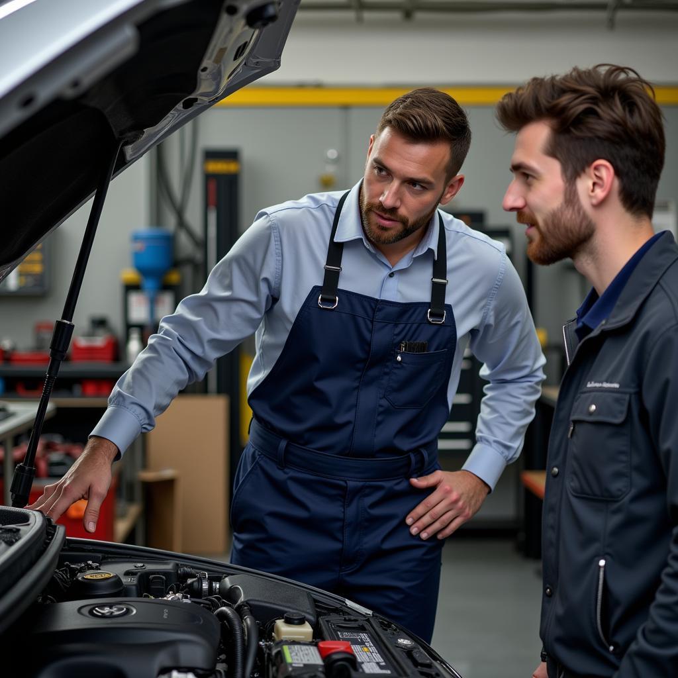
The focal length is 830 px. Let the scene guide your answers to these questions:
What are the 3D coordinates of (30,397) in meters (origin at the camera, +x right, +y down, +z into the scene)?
(-1.64, 0.31, 4.43)

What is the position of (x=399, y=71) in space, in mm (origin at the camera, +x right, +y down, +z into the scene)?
(368, -1627, 5062)

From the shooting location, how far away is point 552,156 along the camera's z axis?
118 cm

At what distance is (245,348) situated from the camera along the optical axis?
487cm

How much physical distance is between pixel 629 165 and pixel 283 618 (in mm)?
782

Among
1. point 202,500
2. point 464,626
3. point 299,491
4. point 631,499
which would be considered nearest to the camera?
point 631,499

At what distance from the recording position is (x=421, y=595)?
1719 millimetres

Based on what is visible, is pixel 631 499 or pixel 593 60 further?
pixel 593 60

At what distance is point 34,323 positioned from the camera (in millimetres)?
4902

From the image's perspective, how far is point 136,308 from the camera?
15.4 feet

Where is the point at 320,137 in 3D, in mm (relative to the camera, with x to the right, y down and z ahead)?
(-108, -1199, 4957)

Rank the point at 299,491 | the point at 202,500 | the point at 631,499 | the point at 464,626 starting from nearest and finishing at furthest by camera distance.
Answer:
1. the point at 631,499
2. the point at 299,491
3. the point at 464,626
4. the point at 202,500

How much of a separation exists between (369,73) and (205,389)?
2.15m

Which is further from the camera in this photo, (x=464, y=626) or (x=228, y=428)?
(x=228, y=428)

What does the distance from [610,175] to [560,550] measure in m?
0.53

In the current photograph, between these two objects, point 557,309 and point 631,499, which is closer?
point 631,499

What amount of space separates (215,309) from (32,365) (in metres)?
3.06

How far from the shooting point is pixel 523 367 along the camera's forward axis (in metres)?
2.01

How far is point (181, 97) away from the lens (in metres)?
1.20

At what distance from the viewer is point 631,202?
45.6 inches

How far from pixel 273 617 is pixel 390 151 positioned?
36.2 inches

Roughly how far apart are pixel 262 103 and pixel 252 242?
341cm

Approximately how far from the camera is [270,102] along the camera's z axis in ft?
16.1
